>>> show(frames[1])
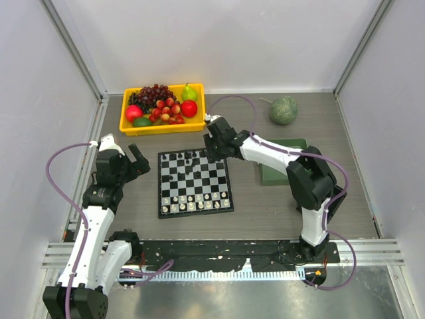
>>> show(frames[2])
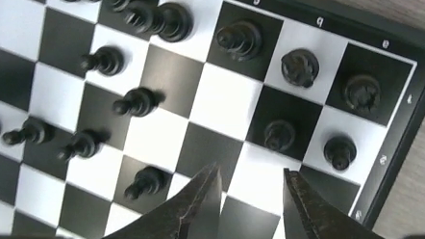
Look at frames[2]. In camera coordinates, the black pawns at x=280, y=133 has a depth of 18.6 cm.
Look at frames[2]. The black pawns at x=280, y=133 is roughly 1.5 cm across.
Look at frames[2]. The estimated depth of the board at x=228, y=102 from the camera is 19.0 cm.
